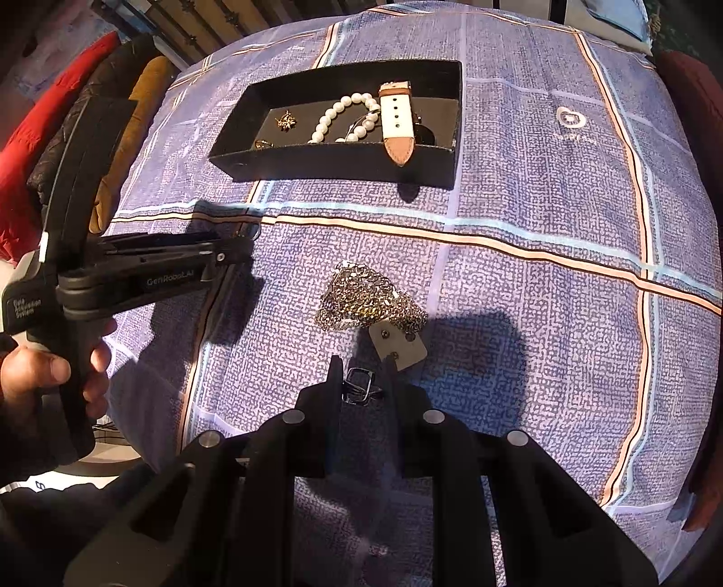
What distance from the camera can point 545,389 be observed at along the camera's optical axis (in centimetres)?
11.9

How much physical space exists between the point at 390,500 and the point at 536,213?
197mm

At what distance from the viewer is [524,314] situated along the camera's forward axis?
0.135m

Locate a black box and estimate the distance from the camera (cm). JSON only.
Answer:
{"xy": [316, 163], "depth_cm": 18.0}

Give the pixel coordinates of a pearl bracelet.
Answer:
(332, 113)

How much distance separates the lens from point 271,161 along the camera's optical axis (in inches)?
7.39

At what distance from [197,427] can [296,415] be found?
0.151 metres

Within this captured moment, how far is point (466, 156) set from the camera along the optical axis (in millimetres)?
171

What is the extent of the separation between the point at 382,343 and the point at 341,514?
0.363 feet

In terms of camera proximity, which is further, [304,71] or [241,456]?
[304,71]

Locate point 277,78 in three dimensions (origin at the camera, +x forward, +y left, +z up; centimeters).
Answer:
(19.2, 7.7, 19.7)

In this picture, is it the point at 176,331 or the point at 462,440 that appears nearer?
the point at 462,440

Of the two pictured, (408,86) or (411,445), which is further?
(408,86)

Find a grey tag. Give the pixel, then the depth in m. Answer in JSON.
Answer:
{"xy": [400, 347], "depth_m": 0.150}

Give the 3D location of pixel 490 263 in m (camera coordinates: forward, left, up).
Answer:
(0.149, -0.076, 0.017)

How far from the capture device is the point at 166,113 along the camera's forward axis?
33.6 centimetres

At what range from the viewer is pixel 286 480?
55mm

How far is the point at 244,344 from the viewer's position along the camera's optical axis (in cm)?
17.9

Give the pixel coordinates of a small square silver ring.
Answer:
(361, 384)

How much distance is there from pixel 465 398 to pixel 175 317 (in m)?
0.234

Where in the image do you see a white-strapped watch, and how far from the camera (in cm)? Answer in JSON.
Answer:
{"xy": [398, 121], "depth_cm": 12.9}

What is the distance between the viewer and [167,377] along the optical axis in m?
0.191
